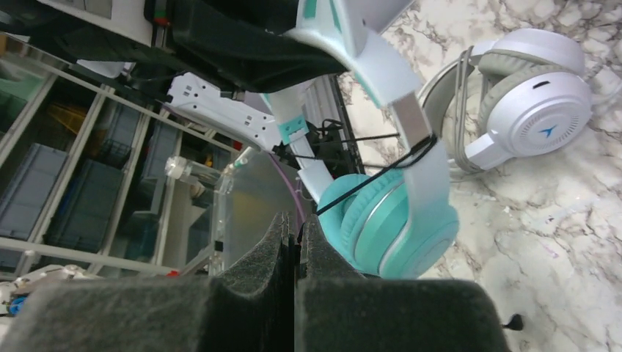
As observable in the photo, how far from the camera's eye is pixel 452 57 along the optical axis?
1.736ft

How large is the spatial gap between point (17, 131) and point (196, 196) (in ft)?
4.331

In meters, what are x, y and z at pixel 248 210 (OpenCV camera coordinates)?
(-0.180, 0.090, 0.891)

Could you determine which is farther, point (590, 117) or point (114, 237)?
point (114, 237)

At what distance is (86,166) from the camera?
196.1cm

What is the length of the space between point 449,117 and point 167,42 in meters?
0.439

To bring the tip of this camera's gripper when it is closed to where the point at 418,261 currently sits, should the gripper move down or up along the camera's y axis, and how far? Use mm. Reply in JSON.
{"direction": "down", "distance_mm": 37}

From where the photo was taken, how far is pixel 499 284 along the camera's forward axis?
36.6 cm

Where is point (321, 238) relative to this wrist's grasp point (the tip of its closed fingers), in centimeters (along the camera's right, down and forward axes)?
(0.8, 0.1, -4.3)

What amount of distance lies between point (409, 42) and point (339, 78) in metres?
0.193

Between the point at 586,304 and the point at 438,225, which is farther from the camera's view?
the point at 586,304

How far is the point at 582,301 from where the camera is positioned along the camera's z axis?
1.007 feet

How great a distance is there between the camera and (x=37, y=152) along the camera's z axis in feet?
6.128

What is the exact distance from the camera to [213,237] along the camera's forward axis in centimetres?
99.7

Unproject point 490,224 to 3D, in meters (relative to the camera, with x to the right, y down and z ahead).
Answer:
(0.222, 0.058, 0.395)

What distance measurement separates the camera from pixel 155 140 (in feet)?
8.091

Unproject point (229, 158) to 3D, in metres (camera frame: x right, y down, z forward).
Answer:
(-0.799, -0.184, 3.046)

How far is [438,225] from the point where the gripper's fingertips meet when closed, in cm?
10.4

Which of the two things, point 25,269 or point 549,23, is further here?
point 25,269

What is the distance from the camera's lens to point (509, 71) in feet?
1.129

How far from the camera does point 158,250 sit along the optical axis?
2.024 metres

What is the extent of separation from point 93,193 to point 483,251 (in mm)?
2162

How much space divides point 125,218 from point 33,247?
505 mm

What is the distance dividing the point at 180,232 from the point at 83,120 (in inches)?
43.84

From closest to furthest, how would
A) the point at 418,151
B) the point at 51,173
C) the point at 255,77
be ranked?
the point at 418,151 → the point at 255,77 → the point at 51,173

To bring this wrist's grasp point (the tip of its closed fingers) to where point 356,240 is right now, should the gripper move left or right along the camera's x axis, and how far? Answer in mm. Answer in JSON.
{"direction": "right", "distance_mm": 35}

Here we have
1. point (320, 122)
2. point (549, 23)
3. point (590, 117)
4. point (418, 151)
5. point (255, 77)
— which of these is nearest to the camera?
point (418, 151)
